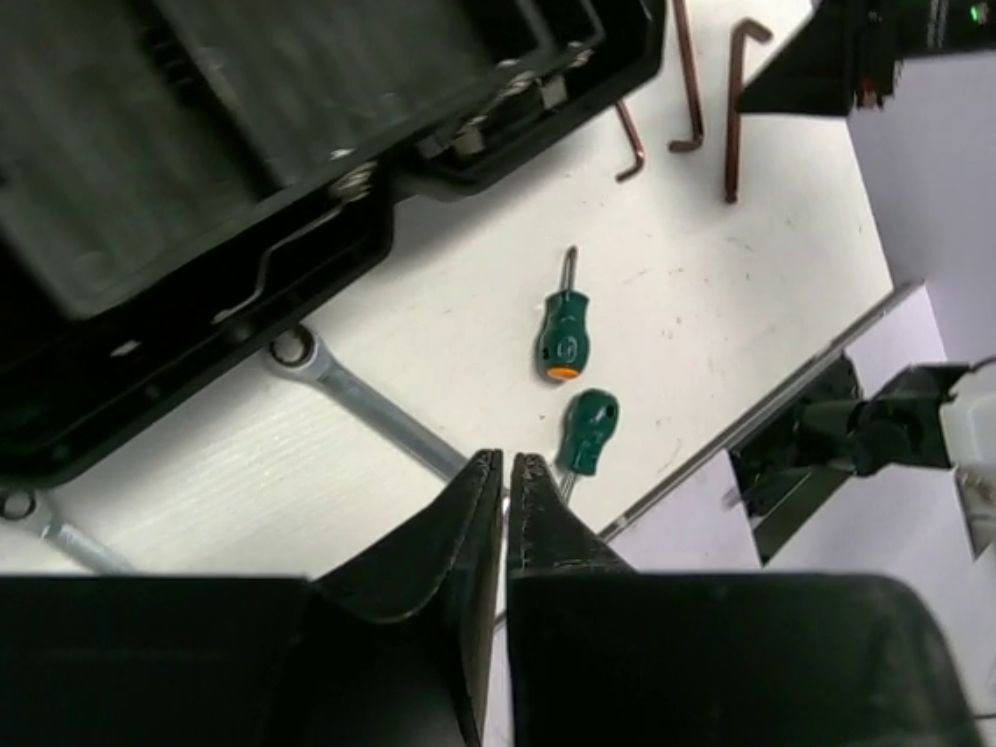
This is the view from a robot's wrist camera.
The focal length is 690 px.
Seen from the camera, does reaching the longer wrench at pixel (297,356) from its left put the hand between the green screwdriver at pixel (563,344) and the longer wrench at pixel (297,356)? no
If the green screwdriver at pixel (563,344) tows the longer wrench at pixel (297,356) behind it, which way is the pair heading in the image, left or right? right
